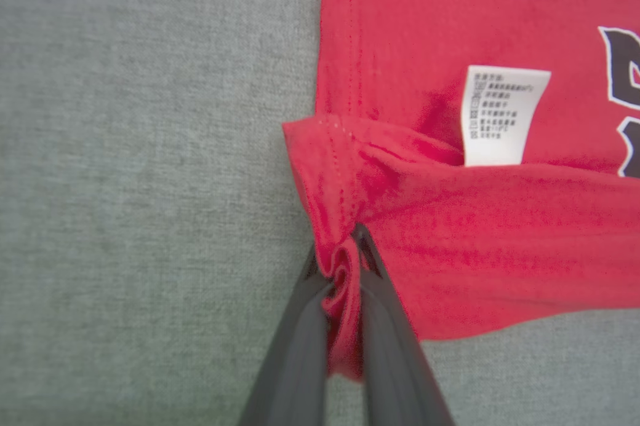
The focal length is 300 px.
Operator: Find the true width of the white care label at pixel (501, 114).
Robot: About 0.025m.
Operator: How far off is the white care label at pixel (501, 114) from whoever took this picture?
Robot: About 0.103m.
